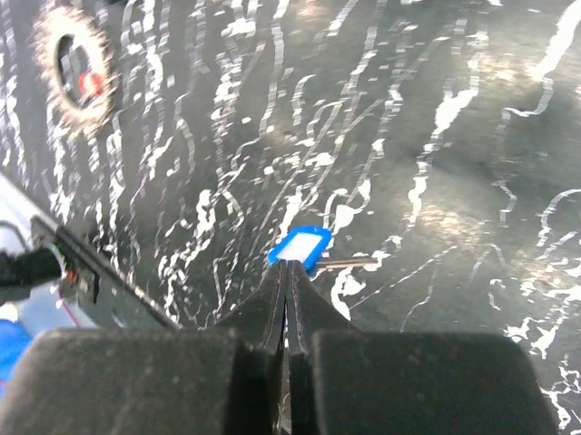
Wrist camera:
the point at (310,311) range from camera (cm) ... 9.1
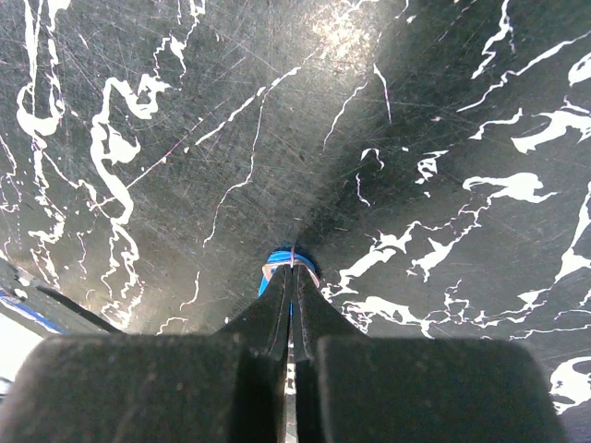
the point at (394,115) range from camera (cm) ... 10.5
